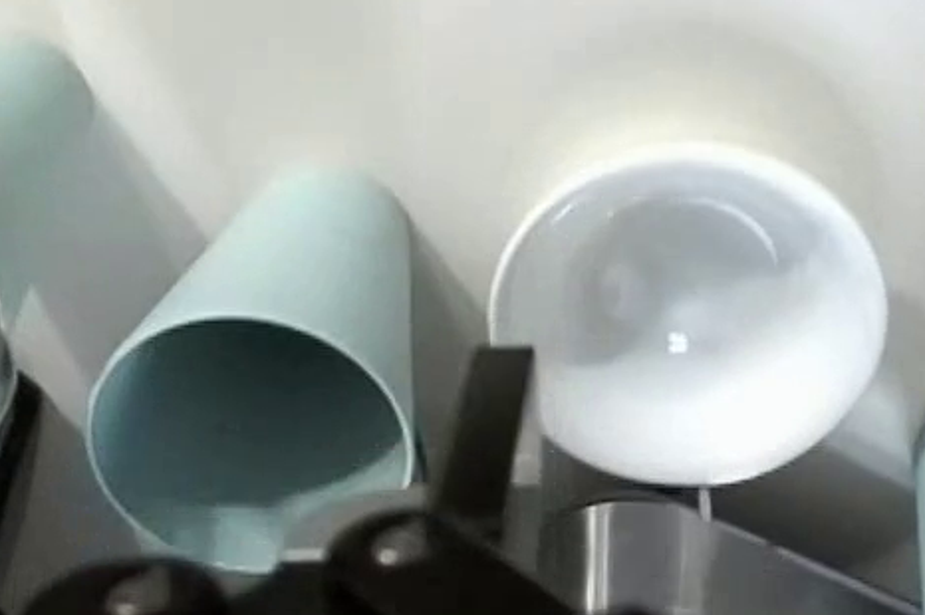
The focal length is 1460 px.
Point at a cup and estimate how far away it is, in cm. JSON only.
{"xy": [247, 413], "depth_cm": 45.7}
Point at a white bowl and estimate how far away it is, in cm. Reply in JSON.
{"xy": [689, 288], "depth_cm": 52.3}
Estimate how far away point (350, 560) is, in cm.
11.2
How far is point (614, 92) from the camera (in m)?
0.490
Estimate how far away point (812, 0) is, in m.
0.475
